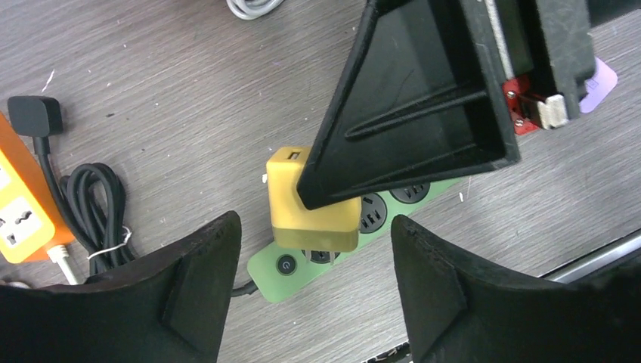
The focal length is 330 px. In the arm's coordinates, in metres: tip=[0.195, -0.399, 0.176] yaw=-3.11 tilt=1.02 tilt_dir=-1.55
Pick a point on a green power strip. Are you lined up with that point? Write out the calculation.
Green power strip: pixel (279, 268)
Where the gripper would land if lowered straight down: (314, 222)
Error right in the image ≈ -0.029 m
Error up in the image ≈ -0.033 m
Image right, in the arm's axes = (cos(yaw), sin(yaw)) = (cos(-3.11), sin(-3.11)) = (-1.000, -0.032)
Image up, in the arm's axes = (-sin(yaw), cos(yaw)) = (0.032, -1.000)
Move = error right · image right + error up · image up = -0.029 · (-1.000, -0.032) + (-0.033) · (0.032, -1.000) = (0.028, 0.034) m
New position = tip + move = (0.195, -0.399) + (0.028, 0.034) = (0.223, -0.365) m
Distance to move = √(0.028² + 0.034²) = 0.044 m
Lined up (within 0.02 m)? 0.044 ≥ 0.02, so no
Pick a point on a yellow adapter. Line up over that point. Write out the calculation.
Yellow adapter: pixel (319, 230)
Where the gripper would land if lowered straight down: (314, 222)
Error right in the image ≈ 0.003 m
Error up in the image ≈ -0.003 m
Image right, in the arm's axes = (cos(yaw), sin(yaw)) = (cos(-3.11), sin(-3.11)) = (-1.000, -0.032)
Image up, in the arm's axes = (-sin(yaw), cos(yaw)) = (0.032, -1.000)
Move = error right · image right + error up · image up = 0.003 · (-1.000, -0.032) + (-0.003) · (0.032, -1.000) = (-0.003, 0.003) m
New position = tip + move = (0.195, -0.399) + (-0.003, 0.003) = (0.192, -0.396) m
Distance to move = √((-0.003)² + 0.003²) = 0.004 m
Lined up before the move (within 0.02 m)? 0.004 < 0.02, so yes
